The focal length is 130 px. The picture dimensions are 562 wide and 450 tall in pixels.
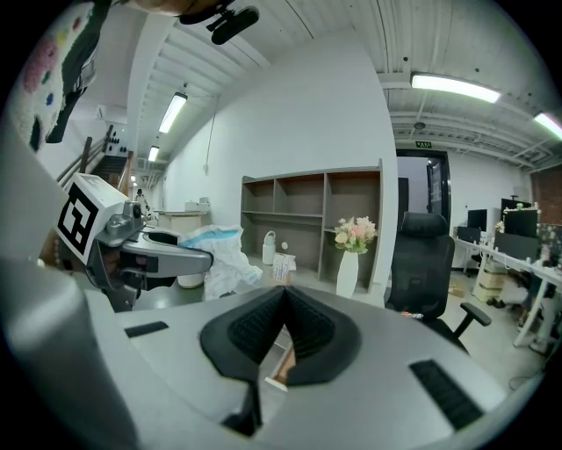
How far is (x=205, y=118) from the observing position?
1.69 meters

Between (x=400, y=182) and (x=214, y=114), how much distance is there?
3.94 m

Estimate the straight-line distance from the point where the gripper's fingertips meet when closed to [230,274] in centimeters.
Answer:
8.0

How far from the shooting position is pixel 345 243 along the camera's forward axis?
0.41 meters

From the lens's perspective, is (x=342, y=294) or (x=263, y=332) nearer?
(x=263, y=332)

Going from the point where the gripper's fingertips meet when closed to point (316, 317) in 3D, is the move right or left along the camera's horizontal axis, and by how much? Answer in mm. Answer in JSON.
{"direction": "right", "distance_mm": 25}

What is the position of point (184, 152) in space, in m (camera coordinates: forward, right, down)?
(2.223, -2.110, -1.485)

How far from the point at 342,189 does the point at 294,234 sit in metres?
0.40

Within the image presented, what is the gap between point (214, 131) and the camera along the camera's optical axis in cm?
146.9

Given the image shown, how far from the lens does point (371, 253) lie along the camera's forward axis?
596 mm

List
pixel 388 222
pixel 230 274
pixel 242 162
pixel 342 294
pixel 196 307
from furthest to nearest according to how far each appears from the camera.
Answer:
pixel 242 162 > pixel 388 222 > pixel 342 294 > pixel 230 274 > pixel 196 307

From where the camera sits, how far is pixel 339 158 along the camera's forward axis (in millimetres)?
666

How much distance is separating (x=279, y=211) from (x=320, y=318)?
776mm

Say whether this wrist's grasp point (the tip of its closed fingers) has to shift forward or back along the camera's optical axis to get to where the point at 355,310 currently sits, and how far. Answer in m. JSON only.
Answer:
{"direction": "back", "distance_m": 0.049}

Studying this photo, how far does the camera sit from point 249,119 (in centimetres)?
106.6

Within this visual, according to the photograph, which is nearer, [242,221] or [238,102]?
[242,221]

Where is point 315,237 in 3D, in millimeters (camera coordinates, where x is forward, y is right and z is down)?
(775, 187, 91)

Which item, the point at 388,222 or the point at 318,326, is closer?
the point at 318,326

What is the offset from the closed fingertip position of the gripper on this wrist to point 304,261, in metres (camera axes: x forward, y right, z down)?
(0.717, 0.135, 0.197)

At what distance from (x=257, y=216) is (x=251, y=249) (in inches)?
10.56

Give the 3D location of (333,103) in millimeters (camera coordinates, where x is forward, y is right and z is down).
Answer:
(641, 310, -757)

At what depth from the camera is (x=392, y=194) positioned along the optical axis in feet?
1.75

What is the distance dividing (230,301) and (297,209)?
78.4 cm

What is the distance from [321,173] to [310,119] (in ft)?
1.51

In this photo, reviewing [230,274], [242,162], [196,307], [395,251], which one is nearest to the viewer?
[196,307]

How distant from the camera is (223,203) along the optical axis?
1.31 m

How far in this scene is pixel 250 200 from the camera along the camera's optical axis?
1.00m
